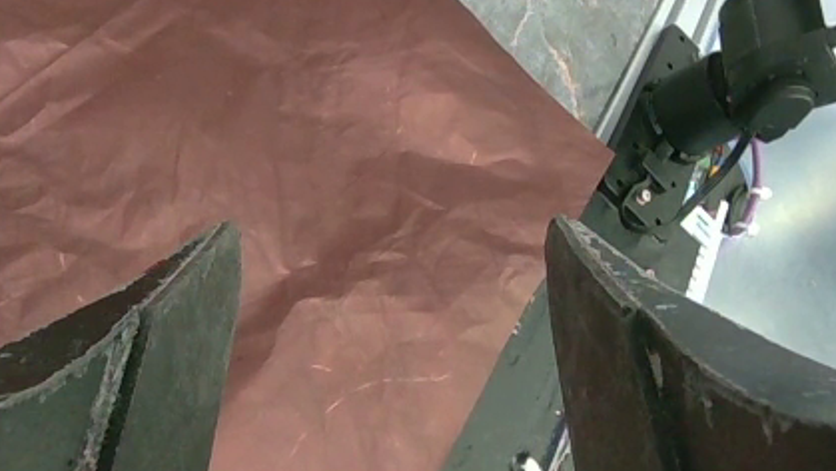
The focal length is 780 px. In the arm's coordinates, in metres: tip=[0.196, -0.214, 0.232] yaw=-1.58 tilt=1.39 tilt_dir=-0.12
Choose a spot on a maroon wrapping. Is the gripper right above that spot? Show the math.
Maroon wrapping: at (80, 12)
Spot straight below the gripper: (125, 401)
Gap right in the picture ≈ -0.050 m
Gap up in the picture ≈ 0.176 m
Picture right, in the arm's axes = (cos(yaw), sin(yaw)) = (cos(-1.58), sin(-1.58)) = (-0.009, -1.000)
Picture up, in the arm's axes = (-sin(yaw), cos(yaw)) = (1.000, -0.009)
Move = gap right × picture right + gap up × picture up = -0.050 × (-0.009, -1.000) + 0.176 × (1.000, -0.009) = (0.176, 0.048) m
Goal = tip + move = (0.196, -0.214) + (0.176, 0.048) = (0.372, -0.166) m
Distance to move = √(0.176² + 0.048²) = 0.182 m
Lined up (within 0.02 m)? 0.182 ≥ 0.02, so no
